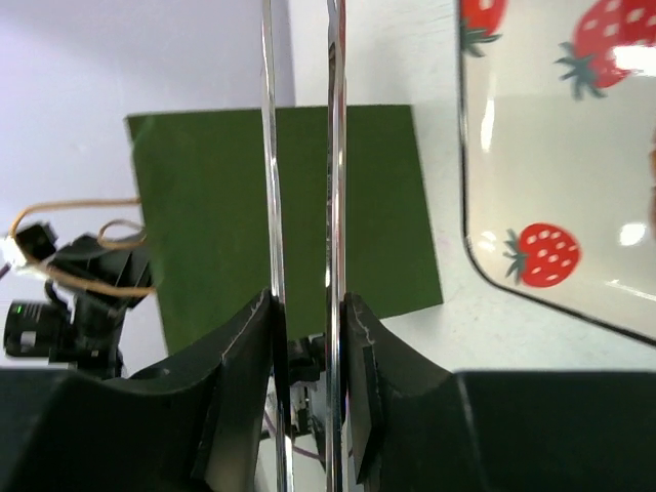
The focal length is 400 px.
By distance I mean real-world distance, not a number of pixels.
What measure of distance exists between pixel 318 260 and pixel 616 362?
230mm

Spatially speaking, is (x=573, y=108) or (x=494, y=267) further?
(x=494, y=267)

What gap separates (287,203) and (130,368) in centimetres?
77.0

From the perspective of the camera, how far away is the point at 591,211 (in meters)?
0.241

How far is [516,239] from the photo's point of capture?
0.991 ft

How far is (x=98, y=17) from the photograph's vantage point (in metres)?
0.691

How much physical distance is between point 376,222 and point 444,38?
0.567 feet

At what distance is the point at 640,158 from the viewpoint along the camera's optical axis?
0.210 metres

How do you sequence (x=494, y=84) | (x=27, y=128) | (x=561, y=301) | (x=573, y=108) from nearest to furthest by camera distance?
(x=573, y=108)
(x=561, y=301)
(x=494, y=84)
(x=27, y=128)

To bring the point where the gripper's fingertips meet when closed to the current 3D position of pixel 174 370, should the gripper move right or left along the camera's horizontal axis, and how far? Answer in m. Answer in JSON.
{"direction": "left", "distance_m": 0.022}

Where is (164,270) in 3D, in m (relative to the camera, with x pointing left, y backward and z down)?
(0.133, -0.325, 0.015)

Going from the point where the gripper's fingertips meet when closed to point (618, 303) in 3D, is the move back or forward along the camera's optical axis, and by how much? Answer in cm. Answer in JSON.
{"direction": "forward", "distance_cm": 8.5}

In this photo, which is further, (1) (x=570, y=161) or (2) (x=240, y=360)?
(1) (x=570, y=161)

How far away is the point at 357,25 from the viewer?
0.494m

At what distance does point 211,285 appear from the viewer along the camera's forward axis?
33.4 centimetres

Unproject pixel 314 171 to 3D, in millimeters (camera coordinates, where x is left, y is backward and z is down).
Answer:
(13, -370, -74)

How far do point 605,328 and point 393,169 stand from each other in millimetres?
228

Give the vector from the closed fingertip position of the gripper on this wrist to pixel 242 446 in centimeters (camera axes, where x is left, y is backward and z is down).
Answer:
(1.1, 6.8, 2.3)

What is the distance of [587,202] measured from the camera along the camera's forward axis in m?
0.242

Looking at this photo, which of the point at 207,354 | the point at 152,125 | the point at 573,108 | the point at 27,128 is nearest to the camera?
the point at 207,354

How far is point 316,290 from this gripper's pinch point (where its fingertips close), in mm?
212

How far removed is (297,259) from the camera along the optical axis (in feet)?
1.175

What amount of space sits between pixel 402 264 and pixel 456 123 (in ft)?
0.455

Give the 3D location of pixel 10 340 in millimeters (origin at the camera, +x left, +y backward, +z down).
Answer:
(363, -453, 101)

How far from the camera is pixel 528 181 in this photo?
0.283m

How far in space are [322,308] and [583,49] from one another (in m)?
0.262

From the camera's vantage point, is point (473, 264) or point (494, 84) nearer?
point (494, 84)
